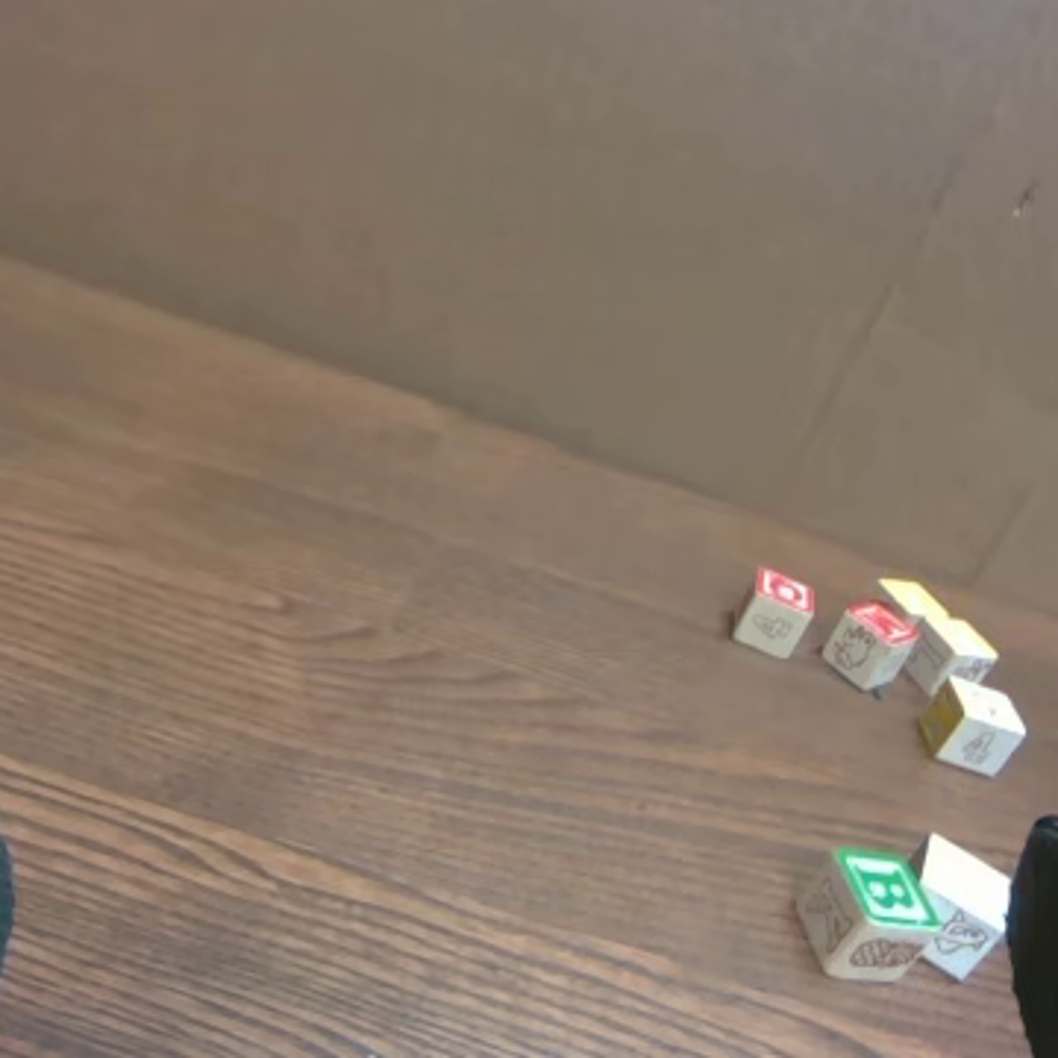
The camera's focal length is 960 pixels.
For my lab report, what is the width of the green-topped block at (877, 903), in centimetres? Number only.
4.0
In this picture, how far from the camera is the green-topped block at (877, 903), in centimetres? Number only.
31.1
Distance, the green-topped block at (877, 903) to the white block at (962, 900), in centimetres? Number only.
3.8
